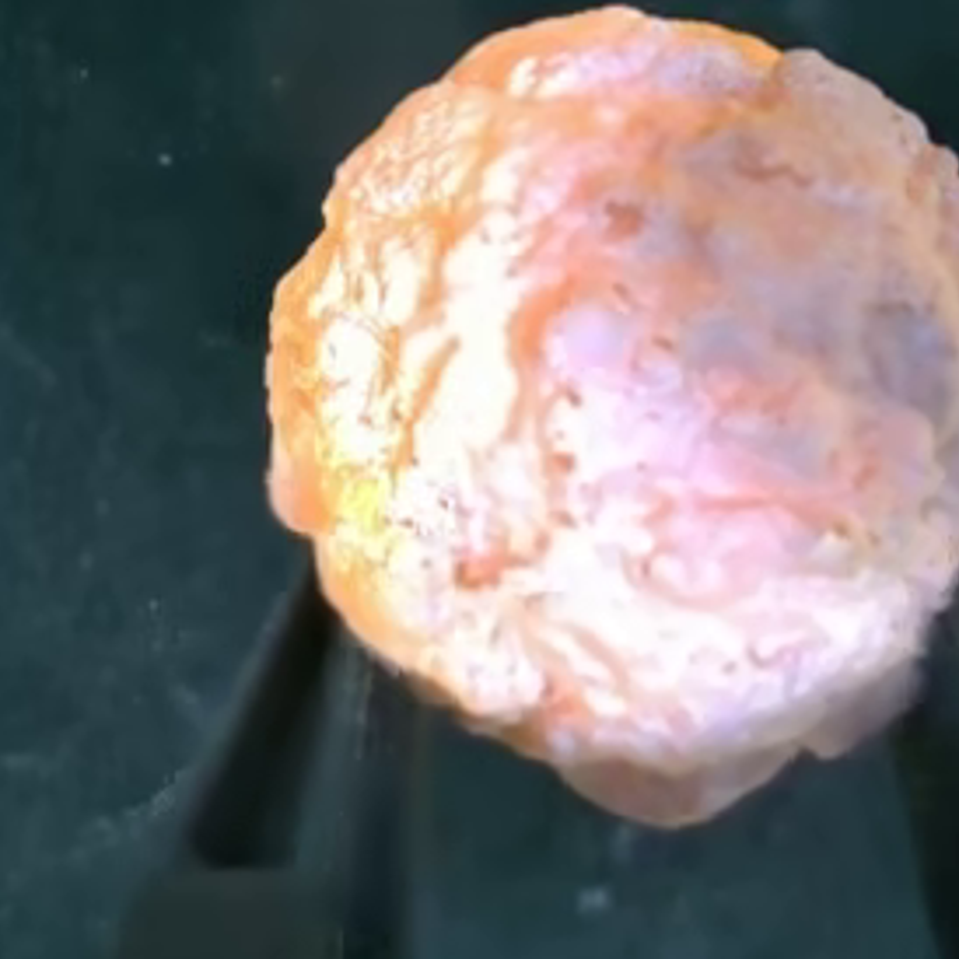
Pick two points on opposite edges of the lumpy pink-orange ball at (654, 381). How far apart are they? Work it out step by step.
Actual size ~ 6.0 cm
Opposite edges: (459, 719), (836, 68)
Size in the image = sqrt((836 - 459)**2 + (719 - 68)**2) = 752 px
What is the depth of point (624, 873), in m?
0.165
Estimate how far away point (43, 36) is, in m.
0.120
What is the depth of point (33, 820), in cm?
14.5
